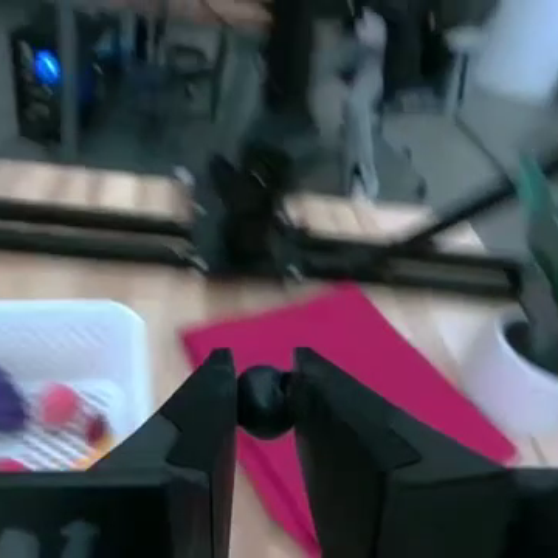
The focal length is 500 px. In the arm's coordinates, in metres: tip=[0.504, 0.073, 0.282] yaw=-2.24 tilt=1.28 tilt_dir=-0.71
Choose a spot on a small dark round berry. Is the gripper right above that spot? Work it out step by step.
Small dark round berry: at (265, 399)
Going straight down, the gripper lands at: (260, 371)
Error right in the picture ≈ 0.000 m
Error up in the picture ≈ -0.009 m
Picture right, in the arm's axes = (cos(yaw), sin(yaw)) = (cos(-2.24), sin(-2.24)) = (-0.620, -0.784)
Picture up, in the arm's axes = (-sin(yaw), cos(yaw)) = (0.784, -0.620)
Move = error right · picture right + error up · picture up = 0.000 · (-0.620, -0.784) + (-0.009) · (0.784, -0.620) = (-0.007, 0.006) m
Goal = tip + move = (0.504, 0.073) + (-0.007, 0.006) = (0.497, 0.079) m
Distance to move = √((-0.007)² + 0.006²) = 0.009 m
Lined up (within 0.02 m)? 0.009 < 0.02, so yes
